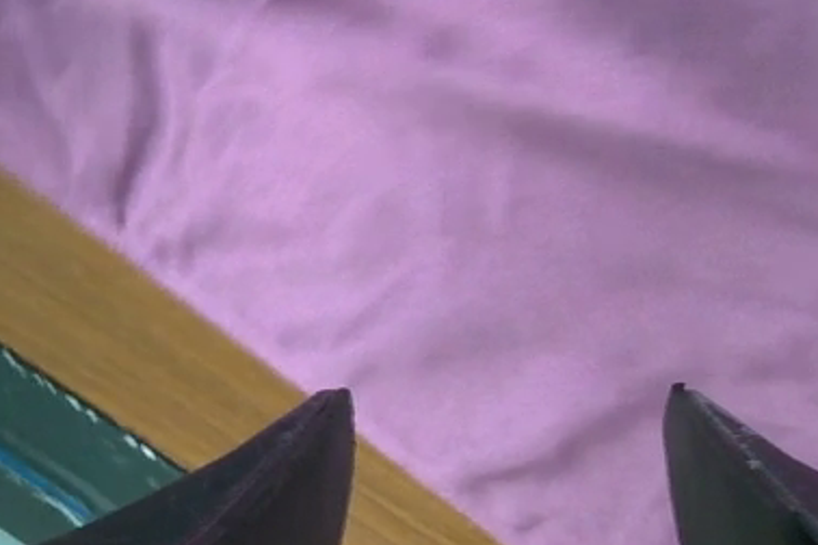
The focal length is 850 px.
Forward gap along the gripper's axis between gripper tips and the cloth near (764, 87) in m?
Around 0.074 metres to go.
Is the cloth near (764, 87) on the gripper's right or left side?
It's right for the cloth near (764, 87).
